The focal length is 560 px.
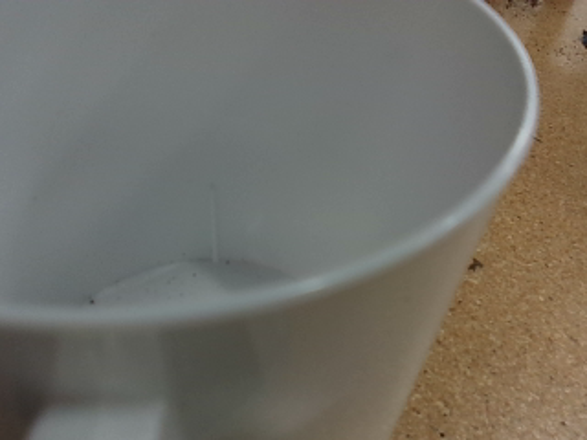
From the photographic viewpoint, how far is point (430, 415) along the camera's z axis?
18.6 centimetres

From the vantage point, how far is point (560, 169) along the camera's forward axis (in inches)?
11.94

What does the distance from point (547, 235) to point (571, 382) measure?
7.9 cm

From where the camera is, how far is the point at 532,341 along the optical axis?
8.48 inches

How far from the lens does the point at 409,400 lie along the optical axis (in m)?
0.19

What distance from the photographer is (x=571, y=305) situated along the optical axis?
23.2 centimetres

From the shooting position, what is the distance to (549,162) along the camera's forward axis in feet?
1.01

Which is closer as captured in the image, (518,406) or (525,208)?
(518,406)

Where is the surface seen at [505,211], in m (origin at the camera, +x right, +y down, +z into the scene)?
(0.097, -0.004, 0.270)

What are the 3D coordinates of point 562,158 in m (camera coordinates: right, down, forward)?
(0.143, -0.034, 0.311)

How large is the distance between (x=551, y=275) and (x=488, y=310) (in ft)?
0.13

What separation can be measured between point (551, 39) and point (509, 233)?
0.24m

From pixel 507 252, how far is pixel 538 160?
82 mm

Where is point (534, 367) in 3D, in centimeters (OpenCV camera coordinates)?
(8.5, 5.4, 20.7)

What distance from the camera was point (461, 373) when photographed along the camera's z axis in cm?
20.0

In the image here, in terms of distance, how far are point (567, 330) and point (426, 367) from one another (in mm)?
65

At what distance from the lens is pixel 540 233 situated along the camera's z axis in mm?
262

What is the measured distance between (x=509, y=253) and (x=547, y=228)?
3.1cm

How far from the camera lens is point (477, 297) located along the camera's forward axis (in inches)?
8.94
